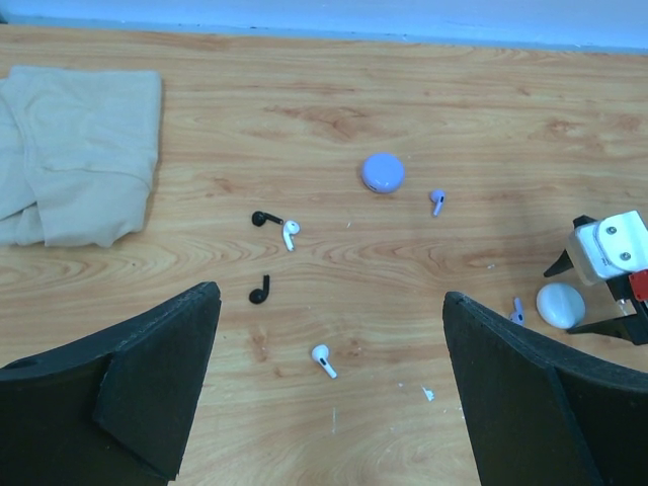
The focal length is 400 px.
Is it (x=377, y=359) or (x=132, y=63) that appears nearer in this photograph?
(x=377, y=359)

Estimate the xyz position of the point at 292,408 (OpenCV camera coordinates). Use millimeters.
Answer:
(-34, 146, 356)

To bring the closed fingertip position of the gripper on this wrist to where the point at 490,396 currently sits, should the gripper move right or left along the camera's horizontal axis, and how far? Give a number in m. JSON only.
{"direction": "right", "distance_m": 0.043}

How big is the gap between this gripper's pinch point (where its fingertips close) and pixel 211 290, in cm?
4.3

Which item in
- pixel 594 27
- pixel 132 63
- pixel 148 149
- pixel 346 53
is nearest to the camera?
pixel 148 149

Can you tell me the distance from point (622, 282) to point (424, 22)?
47.6 cm

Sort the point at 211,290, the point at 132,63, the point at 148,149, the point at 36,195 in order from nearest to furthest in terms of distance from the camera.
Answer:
the point at 211,290 → the point at 36,195 → the point at 148,149 → the point at 132,63

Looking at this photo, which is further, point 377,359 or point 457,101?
point 457,101

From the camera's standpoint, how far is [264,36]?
0.545 metres

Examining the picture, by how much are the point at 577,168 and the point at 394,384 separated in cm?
38.2

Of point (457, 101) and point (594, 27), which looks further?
point (594, 27)

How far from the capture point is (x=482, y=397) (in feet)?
0.355

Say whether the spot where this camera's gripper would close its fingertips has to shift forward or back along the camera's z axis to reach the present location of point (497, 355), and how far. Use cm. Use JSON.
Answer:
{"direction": "back", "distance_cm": 5.1}

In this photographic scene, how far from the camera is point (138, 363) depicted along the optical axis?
3.50 inches

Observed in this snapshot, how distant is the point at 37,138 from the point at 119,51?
0.172m

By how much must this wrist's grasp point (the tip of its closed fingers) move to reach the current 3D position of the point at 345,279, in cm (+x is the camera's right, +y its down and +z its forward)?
(1.7, 1.6, 26.4)

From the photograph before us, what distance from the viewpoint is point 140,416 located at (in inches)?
3.57

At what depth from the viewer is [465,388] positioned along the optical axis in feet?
0.402

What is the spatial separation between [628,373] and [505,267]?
39.4 cm

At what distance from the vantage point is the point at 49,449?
6.4 cm

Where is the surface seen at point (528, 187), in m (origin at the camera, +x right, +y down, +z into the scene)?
(0.249, -0.074, 0.494)

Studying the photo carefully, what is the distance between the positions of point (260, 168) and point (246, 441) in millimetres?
284

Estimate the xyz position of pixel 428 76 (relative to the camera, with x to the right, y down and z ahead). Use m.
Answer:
(0.139, -0.239, 0.553)

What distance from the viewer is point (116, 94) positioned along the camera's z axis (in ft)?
1.455

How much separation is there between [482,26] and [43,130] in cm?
60.5

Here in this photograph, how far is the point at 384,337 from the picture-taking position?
394mm

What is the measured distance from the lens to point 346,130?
49.5 centimetres
